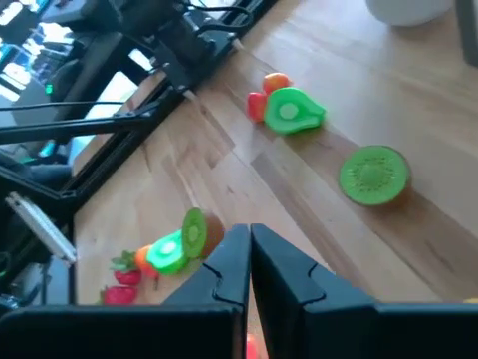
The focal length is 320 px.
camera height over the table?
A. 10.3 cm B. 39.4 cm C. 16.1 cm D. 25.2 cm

D. 25.2 cm

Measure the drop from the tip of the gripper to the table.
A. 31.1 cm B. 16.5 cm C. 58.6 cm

B. 16.5 cm

